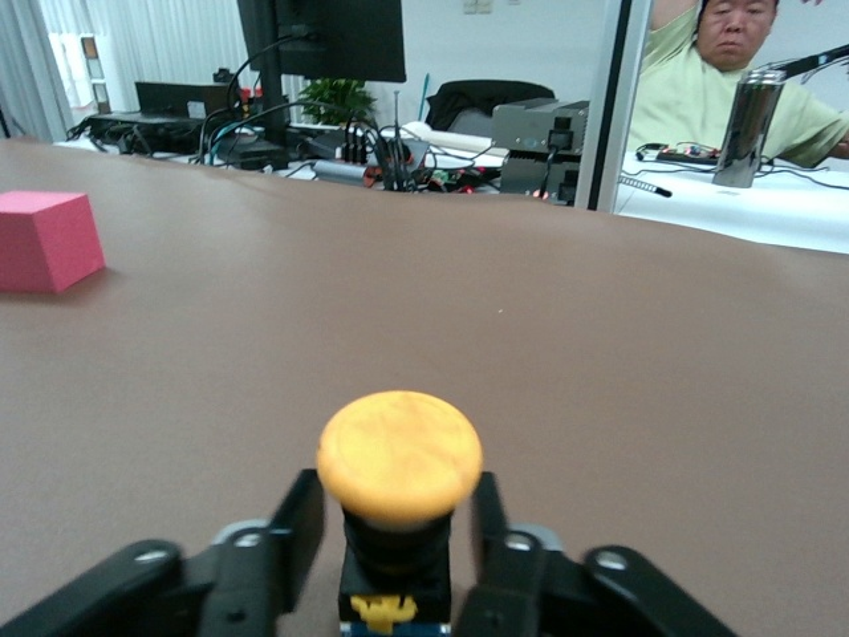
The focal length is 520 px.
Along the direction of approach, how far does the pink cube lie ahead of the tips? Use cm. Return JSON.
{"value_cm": 19.9}
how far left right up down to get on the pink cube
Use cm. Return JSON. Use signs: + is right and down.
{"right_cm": -25.3, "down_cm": -9.8}
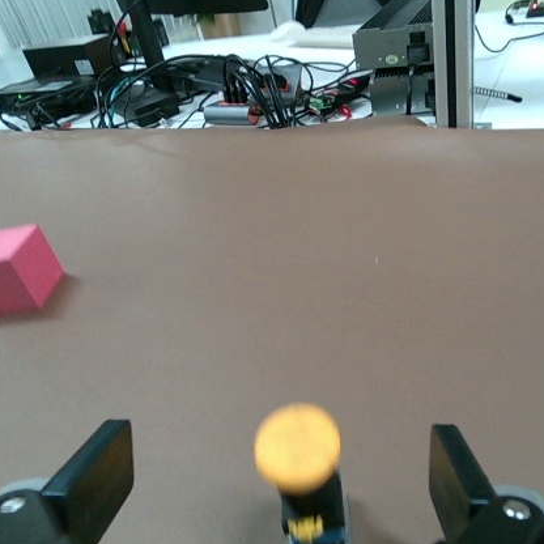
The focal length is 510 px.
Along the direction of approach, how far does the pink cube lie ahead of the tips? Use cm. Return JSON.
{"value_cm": 28.4}
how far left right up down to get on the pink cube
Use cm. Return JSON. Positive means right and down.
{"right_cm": -25.9, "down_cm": -2.8}
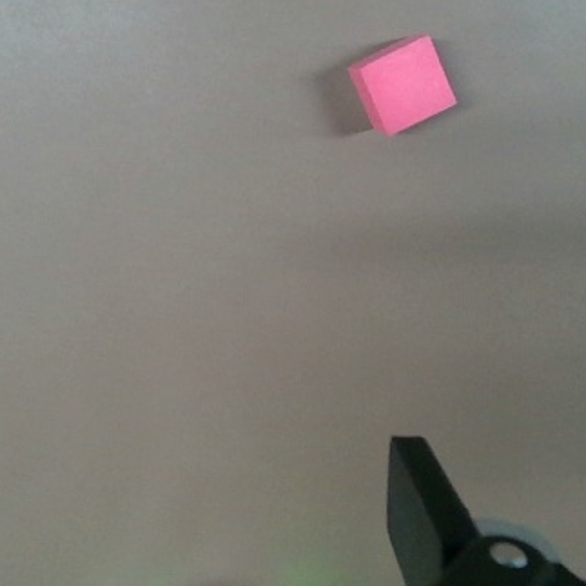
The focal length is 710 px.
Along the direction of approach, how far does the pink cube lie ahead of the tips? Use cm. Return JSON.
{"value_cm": 39.6}
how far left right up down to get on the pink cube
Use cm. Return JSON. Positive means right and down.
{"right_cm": 14.4, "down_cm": -12.7}
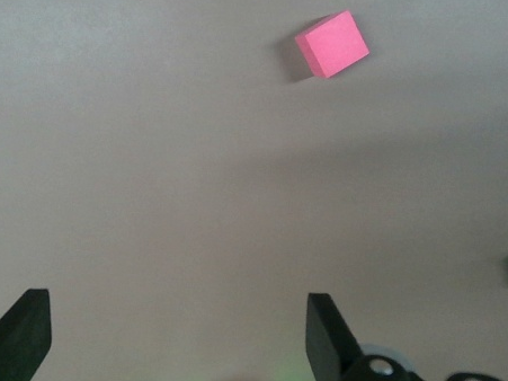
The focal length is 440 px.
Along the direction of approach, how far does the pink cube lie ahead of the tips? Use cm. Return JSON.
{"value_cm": 37.3}
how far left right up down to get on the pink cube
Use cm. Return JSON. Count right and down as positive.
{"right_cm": 16.0, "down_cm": -15.8}
